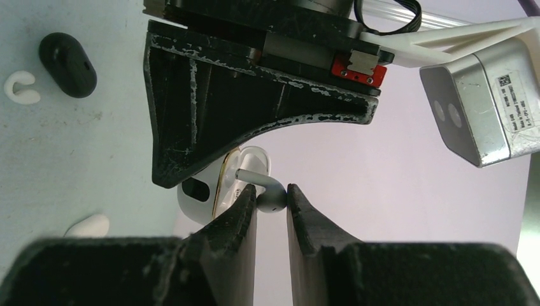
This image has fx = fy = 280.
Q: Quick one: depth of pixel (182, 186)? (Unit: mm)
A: Somewhere near 161 millimeters.
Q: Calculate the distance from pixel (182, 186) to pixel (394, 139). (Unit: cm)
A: I'd say 73.4 centimeters.
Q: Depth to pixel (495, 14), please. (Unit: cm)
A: 72.9 centimeters from the camera.
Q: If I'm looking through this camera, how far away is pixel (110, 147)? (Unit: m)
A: 0.384 meters or so.
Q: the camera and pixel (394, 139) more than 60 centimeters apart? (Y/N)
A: Y
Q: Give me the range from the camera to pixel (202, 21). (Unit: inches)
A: Its depth is about 4.3 inches.
